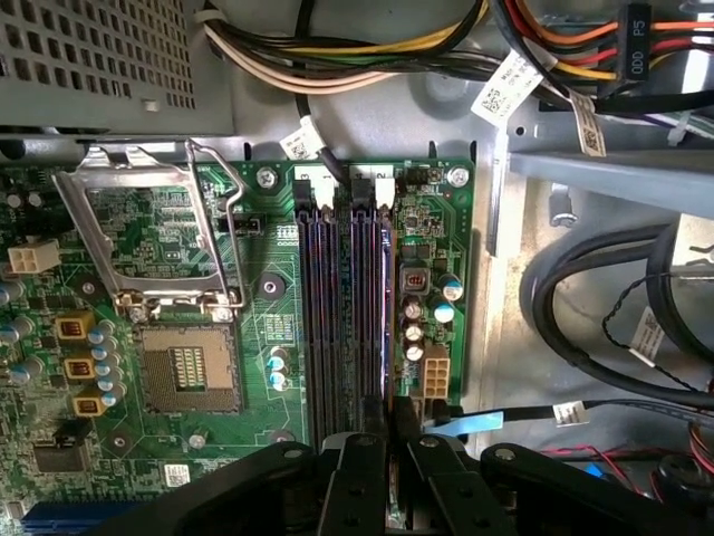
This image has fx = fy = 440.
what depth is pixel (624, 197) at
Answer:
Roughly 9.4 centimeters from the viewpoint.
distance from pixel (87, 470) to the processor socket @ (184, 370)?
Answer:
They're about 7.6 centimeters apart.
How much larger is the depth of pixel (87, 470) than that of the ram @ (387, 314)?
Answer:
By about 4.0 centimeters.
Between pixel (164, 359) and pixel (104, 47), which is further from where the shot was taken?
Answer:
Pixel (164, 359), by depth.
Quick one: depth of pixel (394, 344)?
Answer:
That's 17.9 centimeters.
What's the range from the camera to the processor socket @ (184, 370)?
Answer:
The depth is 19.0 centimeters.
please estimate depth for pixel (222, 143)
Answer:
17.0 centimeters, roughly.
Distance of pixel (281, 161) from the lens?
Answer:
That's 16.5 centimeters.
